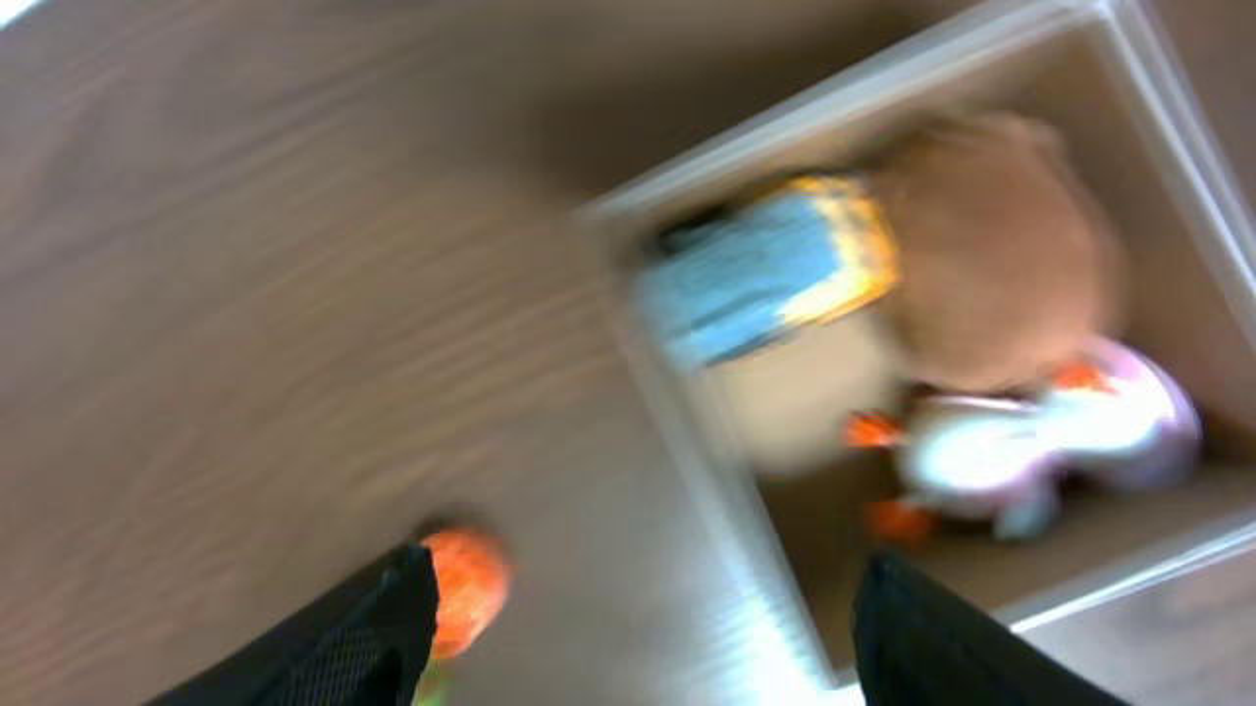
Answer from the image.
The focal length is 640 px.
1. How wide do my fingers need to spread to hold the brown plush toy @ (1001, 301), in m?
0.073 m
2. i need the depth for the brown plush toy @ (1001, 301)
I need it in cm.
22.2 cm
